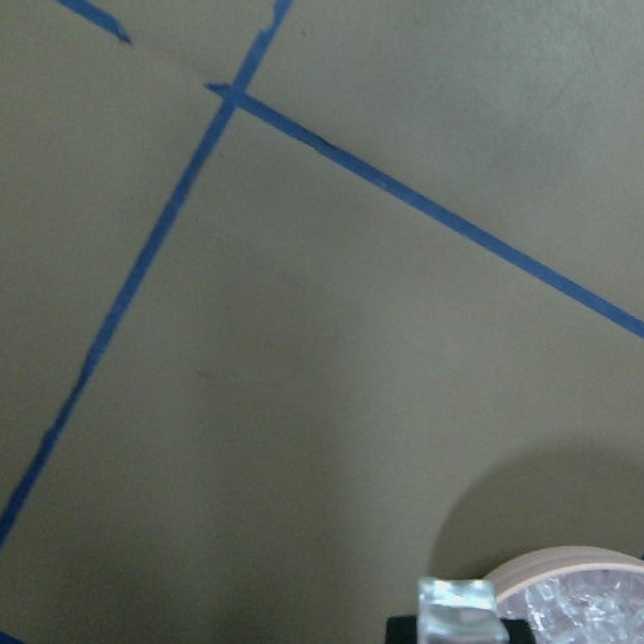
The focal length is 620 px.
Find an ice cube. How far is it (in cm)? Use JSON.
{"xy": [458, 607], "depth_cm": 15.5}
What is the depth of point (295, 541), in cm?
42.6
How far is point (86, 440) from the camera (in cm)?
41.4
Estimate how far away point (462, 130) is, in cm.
41.4
